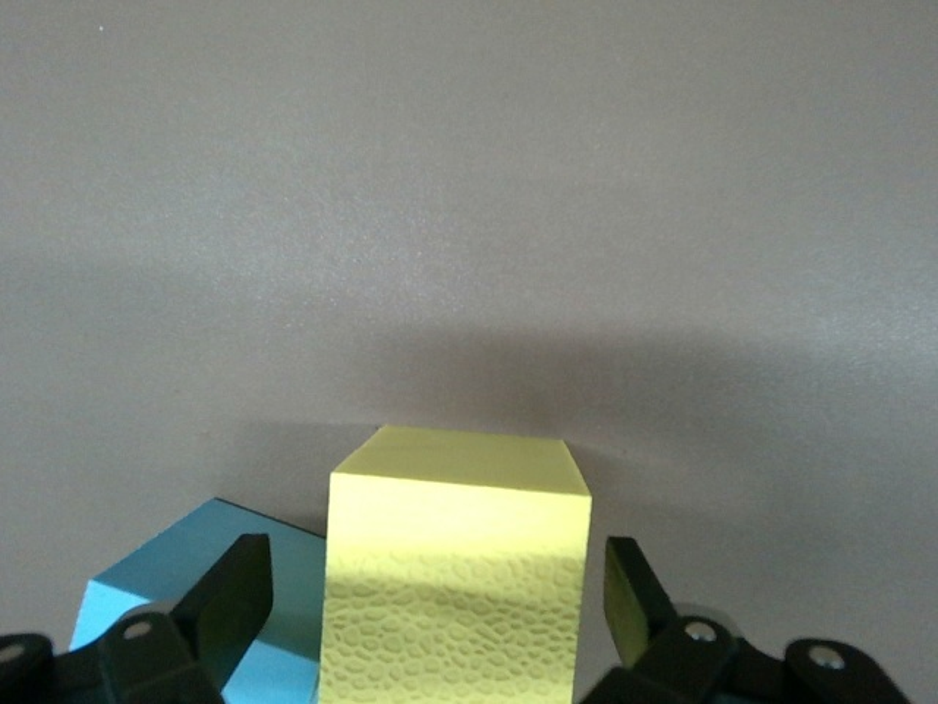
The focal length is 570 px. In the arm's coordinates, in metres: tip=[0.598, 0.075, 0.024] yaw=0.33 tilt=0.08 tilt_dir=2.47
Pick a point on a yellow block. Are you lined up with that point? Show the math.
Yellow block: at (458, 541)
Spot straight below the gripper: (437, 573)
Error right in the picture ≈ 0.008 m
Error up in the picture ≈ 0.021 m
Picture right, in the arm's axes = (cos(yaw), sin(yaw)) = (cos(0.33), sin(0.33)) = (0.946, 0.324)
Picture up, in the arm's axes = (-sin(yaw), cos(yaw)) = (-0.324, 0.946)
Move = error right × picture right + error up × picture up = 0.008 × (0.946, 0.324) + 0.021 × (-0.324, 0.946) = (0.001, 0.022) m
New position = tip + move = (0.598, 0.075) + (0.001, 0.022) = (0.599, 0.097) m
Length of the move = √(0.001² + 0.022²) = 0.022 m
Lined up (within 0.02 m)? 0.022 ≥ 0.02, so no
